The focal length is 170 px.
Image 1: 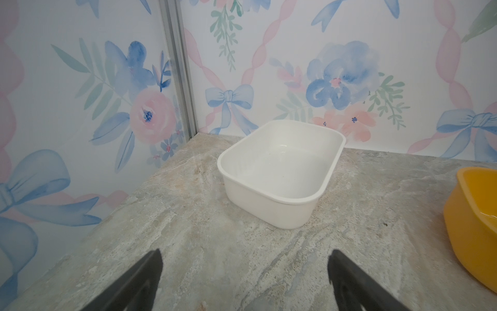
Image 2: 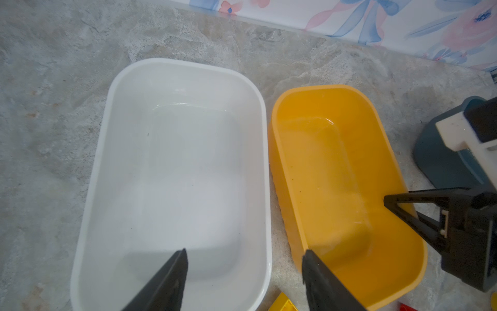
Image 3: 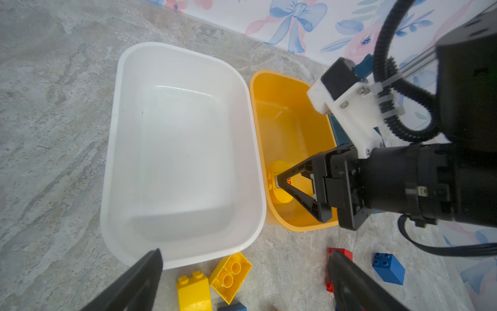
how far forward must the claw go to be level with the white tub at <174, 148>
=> The forward distance from the fingertips along the gripper's pointing direction to the white tub at <174, 148> is 17.1 centimeters.
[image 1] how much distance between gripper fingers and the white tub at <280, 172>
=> Distance from the fingertips to the white tub at <280, 172>: 27.5 centimeters.
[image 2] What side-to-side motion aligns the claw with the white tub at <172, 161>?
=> The side offset from the fingertips to the white tub at <172, 161> works out to 9.4 centimeters left.
